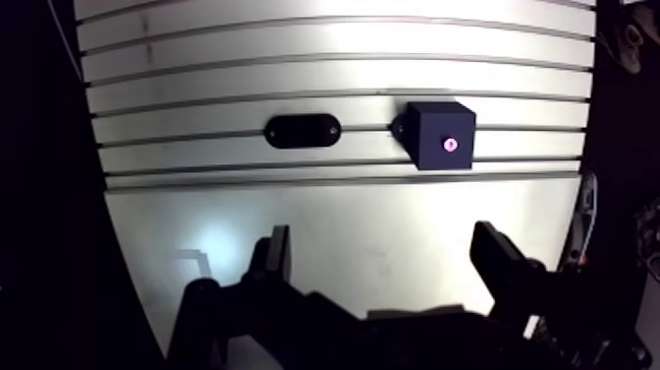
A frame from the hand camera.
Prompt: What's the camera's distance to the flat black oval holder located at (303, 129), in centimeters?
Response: ~50.1 cm

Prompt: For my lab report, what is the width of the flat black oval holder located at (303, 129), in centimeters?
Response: ~4.5 cm

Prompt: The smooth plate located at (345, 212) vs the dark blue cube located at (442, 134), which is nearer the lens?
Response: the dark blue cube

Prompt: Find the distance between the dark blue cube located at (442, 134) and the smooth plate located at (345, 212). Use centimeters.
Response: ~19.2 cm

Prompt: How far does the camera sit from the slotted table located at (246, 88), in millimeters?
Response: ~493 mm

